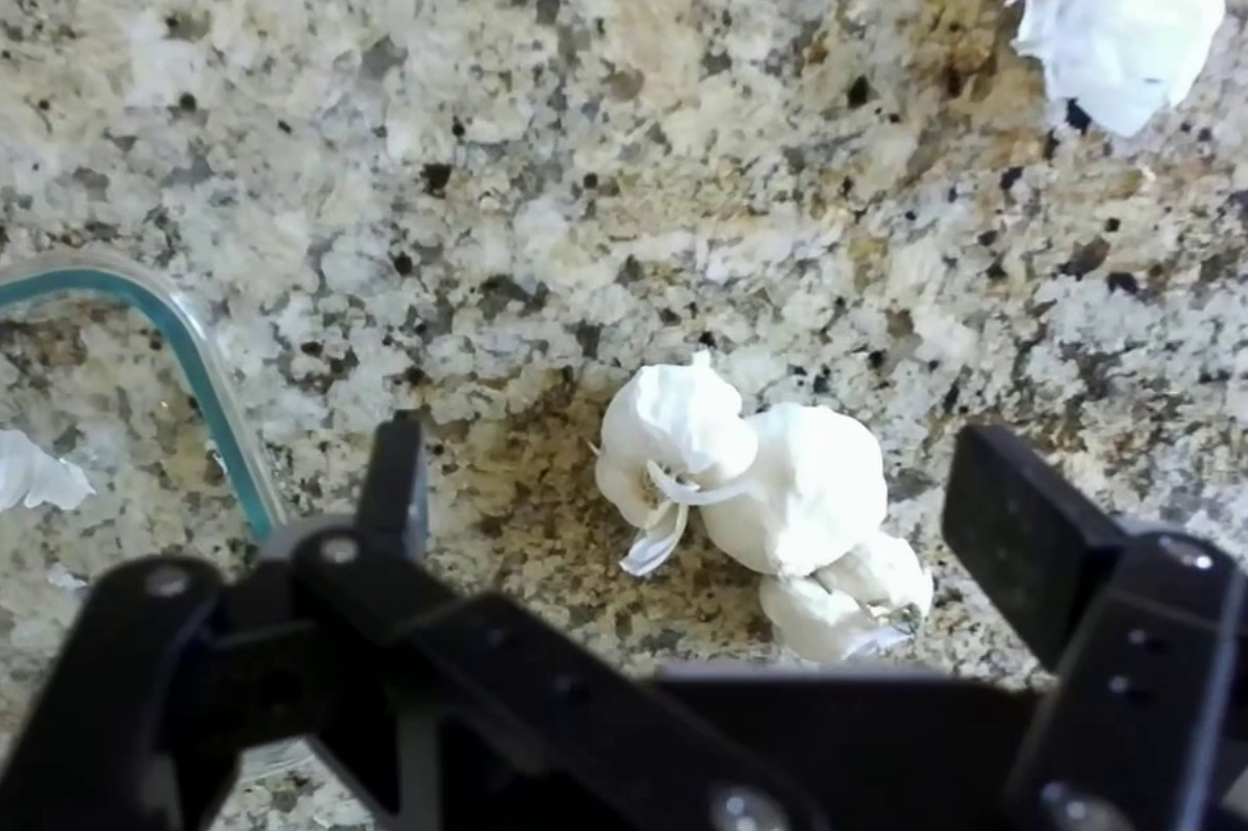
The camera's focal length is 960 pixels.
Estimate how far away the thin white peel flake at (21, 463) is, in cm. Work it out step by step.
True span ~ 2.5 cm
Edges: (21, 431), (21, 504)
Span in the image = 504 - 431 = 73 px
Distance from the camera = focal length * true span / span in the image = 960 * 2.5 / 73 = 32.9 cm
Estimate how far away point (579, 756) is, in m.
0.077
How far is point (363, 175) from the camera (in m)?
0.285
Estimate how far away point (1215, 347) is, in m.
0.331
